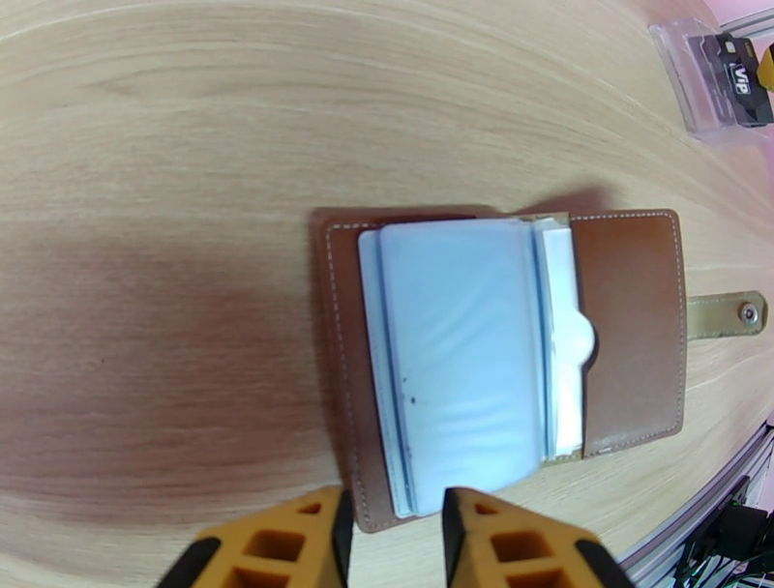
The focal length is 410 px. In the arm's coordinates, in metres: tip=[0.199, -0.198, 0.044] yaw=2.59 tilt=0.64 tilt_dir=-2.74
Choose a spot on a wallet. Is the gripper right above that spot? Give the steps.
Wallet: pixel (635, 308)
Spot straight below the gripper: (358, 462)
Gap right in the image ≈ 0.111 m
Gap up in the image ≈ 0.048 m
Image right, in the arm's axes = (cos(yaw), sin(yaw)) = (cos(2.59), sin(2.59)) = (-0.852, 0.524)
Image up, in the arm's axes = (-sin(yaw), cos(yaw)) = (-0.524, -0.852)
Move = gap right × image right + gap up × image up = 0.111 × (-0.852, 0.524) + 0.048 × (-0.524, -0.852) = (-0.120, 0.017) m
Goal = tip + move = (0.199, -0.198) + (-0.120, 0.017) = (0.079, -0.181) m
Length of the move = √((-0.120)² + 0.017²) = 0.121 m
Lined up (within 0.02 m)? 0.121 ≥ 0.02, so no
